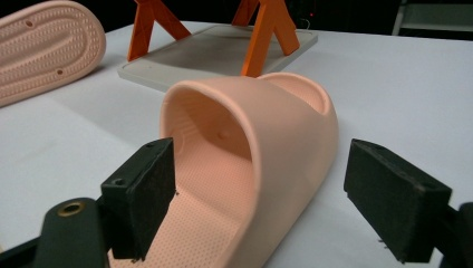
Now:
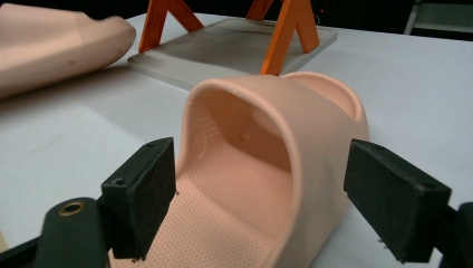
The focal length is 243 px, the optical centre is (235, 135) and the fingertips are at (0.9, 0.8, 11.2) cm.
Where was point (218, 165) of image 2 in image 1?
[196, 162]
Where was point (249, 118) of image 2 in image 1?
[227, 117]
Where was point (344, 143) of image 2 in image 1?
[310, 138]
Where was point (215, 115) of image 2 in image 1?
[192, 115]
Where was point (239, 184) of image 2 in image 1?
[217, 178]
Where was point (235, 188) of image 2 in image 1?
[213, 182]
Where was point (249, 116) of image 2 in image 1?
[227, 115]
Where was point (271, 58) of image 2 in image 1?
[250, 61]
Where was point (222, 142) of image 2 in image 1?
[200, 140]
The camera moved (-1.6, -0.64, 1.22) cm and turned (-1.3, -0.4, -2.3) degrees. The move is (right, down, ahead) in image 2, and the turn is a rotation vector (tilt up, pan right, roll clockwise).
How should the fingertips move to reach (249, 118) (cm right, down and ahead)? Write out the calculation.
Match in image 1: (227, 117)
Lens distortion: small
With the camera's turn undone = (227, 117) rotated by (1.3, 0.4, 2.3) degrees = (230, 111)
Parallax in x = 230 − 249 = -19 px
Pixels from centre = 230 − 235 = -5 px
Depth = (focal length × move right − pixels from centre × move ahead) / parallax = (243 × (-1.6) − (-5) × 1.22) / (-19) = (-388.8 − (-6.1)) / (-19) = -382.7 / (-19) = 20.1 cm
Right of the camera = (x − centre x) × depth / focal length = (249 − 235) × 20.1 / 243 = 1.2 cm
Down from the camera = (y − centre y) × depth / focal length = (118 − 135) × 20.1 / 243 = -1.4 cm
Offset = (right, down, depth) − fingertips = (1.2, -1.4, 20.1) − (0.9, 0.8, 11.2) = (0.3, -2.2, 8.9) cm
Is that point where the fingertips would close? no
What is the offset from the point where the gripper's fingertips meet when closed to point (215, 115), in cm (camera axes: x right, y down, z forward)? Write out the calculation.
Match in image 1: (192, 115)
Lens distortion: small
With the camera's turn undone = (192, 115) rotated by (1.3, 0.4, 2.3) degrees = (195, 108)
Parallax in x = 195 − 215 = -20 px
Pixels from centre = 195 − 235 = -40 px
Depth = (focal length × move right − pixels from centre × move ahead) / parallax = (243 × (-1.6) − (-40) × 1.22) / (-20) = (-388.8 − (-48.8)) / (-20) = -340 / (-20) = 17.0 cm
Right of the camera = (x − centre x) × depth / focal length = (215 − 235) × 17.0 / 243 = -1.4 cm
Down from the camera = (y − centre y) × depth / focal length = (115 − 135) × 17.0 / 243 = -1.4 cm
Offset = (right, down, depth) − fingertips = (-1.4, -1.4, 17.0) − (0.9, 0.8, 11.2) = (-2.3, -2.2, 5.8) cm
Is that point where the fingertips would close? no
